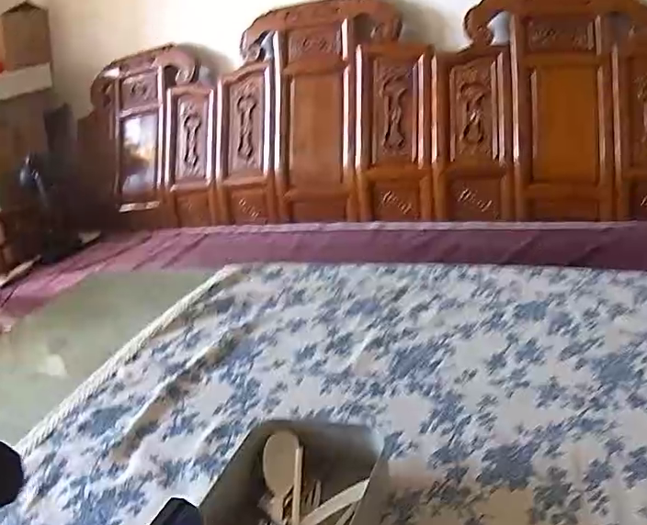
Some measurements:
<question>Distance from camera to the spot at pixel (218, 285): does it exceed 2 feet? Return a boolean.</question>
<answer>true</answer>
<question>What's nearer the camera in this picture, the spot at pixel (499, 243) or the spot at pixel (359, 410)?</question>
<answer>the spot at pixel (359, 410)</answer>
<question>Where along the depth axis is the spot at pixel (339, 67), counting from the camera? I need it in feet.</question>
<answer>5.3 feet</answer>
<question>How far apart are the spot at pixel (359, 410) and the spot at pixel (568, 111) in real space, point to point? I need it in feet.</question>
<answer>3.7 feet</answer>
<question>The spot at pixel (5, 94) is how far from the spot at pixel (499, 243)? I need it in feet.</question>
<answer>6.0 feet</answer>
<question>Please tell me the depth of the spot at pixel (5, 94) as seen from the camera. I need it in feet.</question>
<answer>6.1 feet</answer>
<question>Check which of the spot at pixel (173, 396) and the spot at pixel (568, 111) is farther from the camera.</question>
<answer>the spot at pixel (568, 111)</answer>
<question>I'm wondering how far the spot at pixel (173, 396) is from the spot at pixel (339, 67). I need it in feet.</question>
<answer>4.0 feet</answer>
